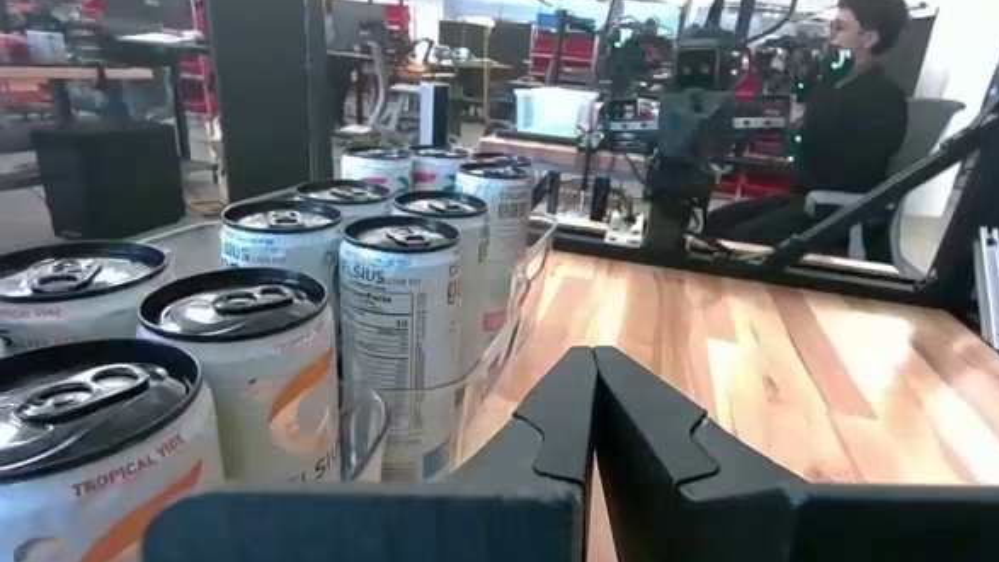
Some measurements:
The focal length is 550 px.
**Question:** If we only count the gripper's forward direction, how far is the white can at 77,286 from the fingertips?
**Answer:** Approx. 0.083 metres

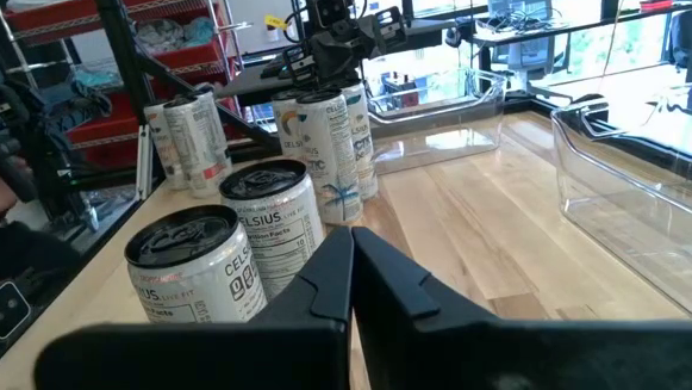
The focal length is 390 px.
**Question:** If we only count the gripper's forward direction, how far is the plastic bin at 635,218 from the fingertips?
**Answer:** Approx. 0.241 metres

